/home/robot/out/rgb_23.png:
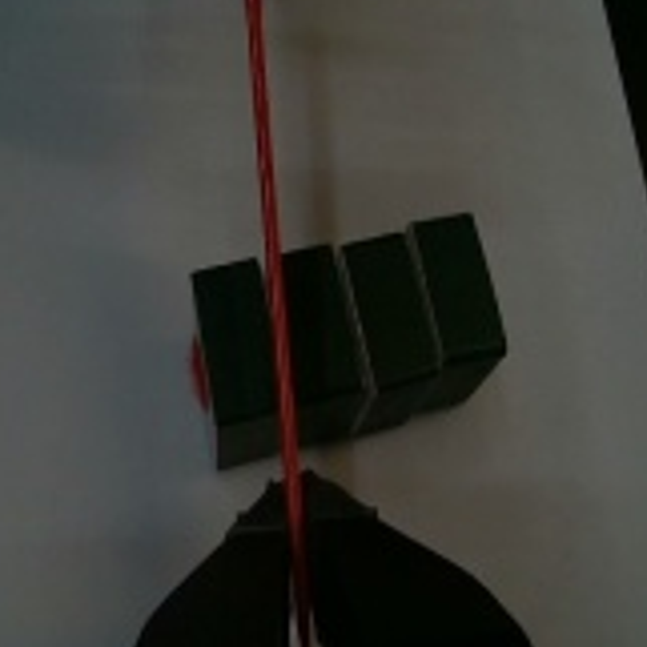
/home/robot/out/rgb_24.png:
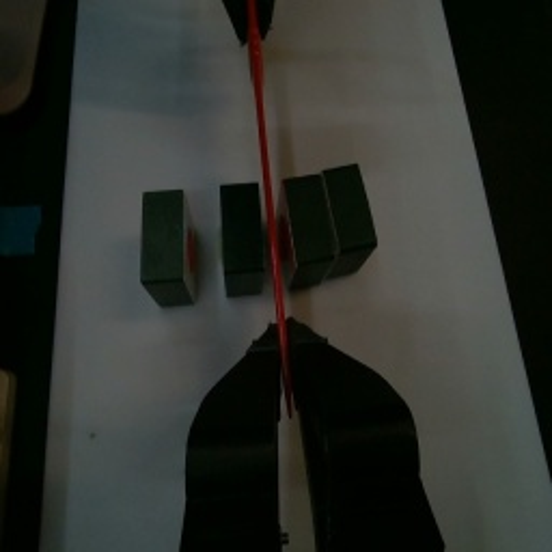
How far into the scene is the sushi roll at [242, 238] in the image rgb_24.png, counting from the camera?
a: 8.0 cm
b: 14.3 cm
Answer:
b: 14.3 cm
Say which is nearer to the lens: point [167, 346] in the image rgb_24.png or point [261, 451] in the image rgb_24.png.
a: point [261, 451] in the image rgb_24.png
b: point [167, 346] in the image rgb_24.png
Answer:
a: point [261, 451] in the image rgb_24.png
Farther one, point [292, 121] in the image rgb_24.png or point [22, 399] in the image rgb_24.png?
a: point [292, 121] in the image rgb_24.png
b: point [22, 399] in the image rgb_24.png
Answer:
a: point [292, 121] in the image rgb_24.png
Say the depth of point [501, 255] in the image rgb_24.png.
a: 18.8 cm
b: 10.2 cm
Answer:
a: 18.8 cm
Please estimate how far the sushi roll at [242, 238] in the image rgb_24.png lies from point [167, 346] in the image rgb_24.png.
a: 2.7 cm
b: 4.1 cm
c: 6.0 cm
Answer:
c: 6.0 cm
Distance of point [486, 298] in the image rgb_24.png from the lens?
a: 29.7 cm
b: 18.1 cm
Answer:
b: 18.1 cm
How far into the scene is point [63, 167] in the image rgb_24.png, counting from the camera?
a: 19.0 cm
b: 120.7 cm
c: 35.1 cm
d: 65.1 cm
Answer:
a: 19.0 cm
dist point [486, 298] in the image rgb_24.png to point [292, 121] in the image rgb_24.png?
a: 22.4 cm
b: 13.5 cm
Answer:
b: 13.5 cm
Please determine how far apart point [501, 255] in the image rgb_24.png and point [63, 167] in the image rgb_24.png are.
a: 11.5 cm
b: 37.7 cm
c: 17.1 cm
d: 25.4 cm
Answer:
d: 25.4 cm
